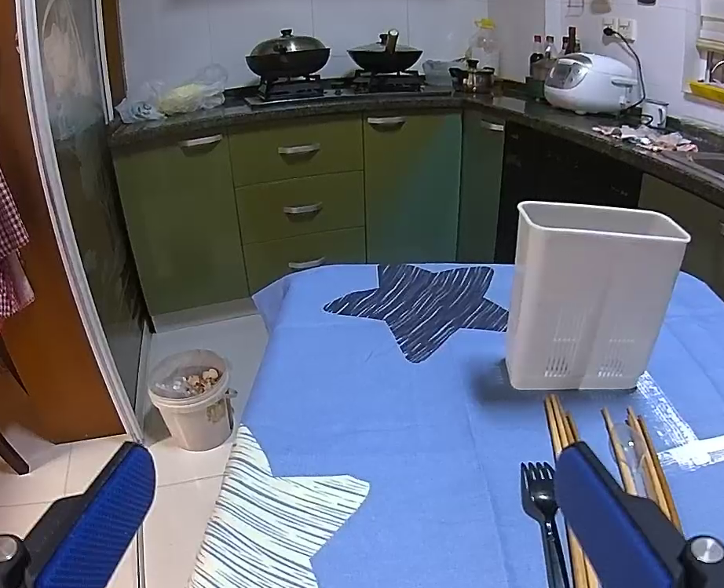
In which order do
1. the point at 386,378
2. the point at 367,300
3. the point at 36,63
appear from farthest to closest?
the point at 36,63 > the point at 367,300 > the point at 386,378

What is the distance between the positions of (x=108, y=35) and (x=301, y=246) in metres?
1.182

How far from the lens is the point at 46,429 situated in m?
1.246

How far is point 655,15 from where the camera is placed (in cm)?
130.2

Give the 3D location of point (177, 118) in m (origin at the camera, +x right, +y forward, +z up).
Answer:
(-0.666, 1.584, 0.644)

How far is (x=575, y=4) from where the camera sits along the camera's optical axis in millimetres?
1659

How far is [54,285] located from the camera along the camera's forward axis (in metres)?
1.028

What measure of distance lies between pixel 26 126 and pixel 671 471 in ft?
4.049

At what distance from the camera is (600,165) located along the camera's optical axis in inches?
44.70

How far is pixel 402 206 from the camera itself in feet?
6.176

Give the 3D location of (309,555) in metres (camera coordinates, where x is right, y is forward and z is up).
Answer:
(-0.034, 0.287, -0.173)

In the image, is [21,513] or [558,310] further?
[21,513]

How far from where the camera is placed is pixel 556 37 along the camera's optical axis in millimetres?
1785

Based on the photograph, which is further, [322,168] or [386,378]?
[322,168]

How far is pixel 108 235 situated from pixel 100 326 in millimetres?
417

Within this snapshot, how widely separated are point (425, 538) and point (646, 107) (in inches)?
65.39

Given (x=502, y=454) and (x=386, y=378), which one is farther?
(x=386, y=378)

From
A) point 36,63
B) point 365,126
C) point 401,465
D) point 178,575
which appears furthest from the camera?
point 365,126

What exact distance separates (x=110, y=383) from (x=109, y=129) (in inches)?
36.12

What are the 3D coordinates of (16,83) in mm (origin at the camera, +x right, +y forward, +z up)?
(-748, 783, 471)

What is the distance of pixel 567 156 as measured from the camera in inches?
49.43

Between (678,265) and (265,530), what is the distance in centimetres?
38.4

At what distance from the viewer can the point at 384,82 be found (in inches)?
71.47
